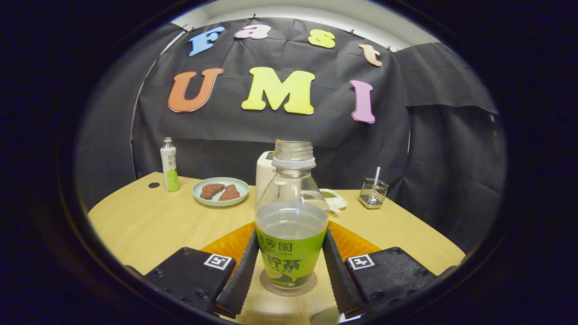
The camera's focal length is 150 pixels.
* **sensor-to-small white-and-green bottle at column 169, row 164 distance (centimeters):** 36
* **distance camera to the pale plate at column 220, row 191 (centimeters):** 46
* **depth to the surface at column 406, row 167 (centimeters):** 80
